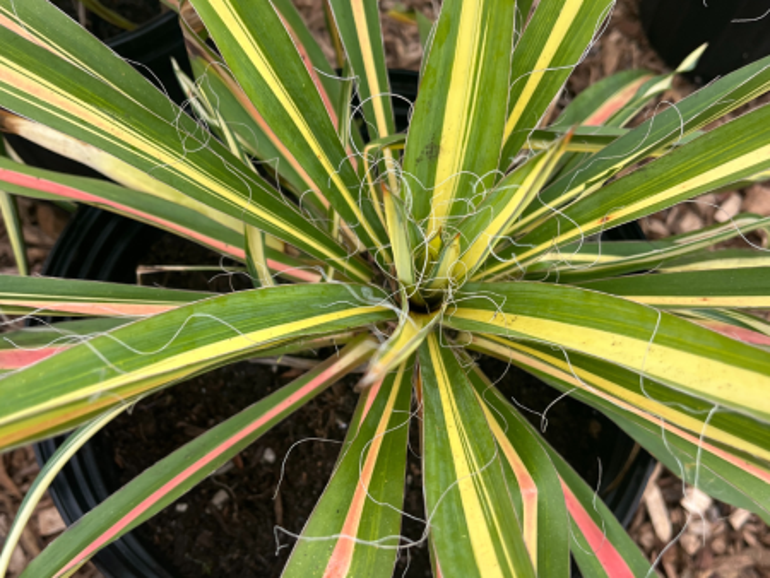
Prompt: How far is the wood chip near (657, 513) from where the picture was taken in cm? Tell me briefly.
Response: 46.8 centimeters, roughly.

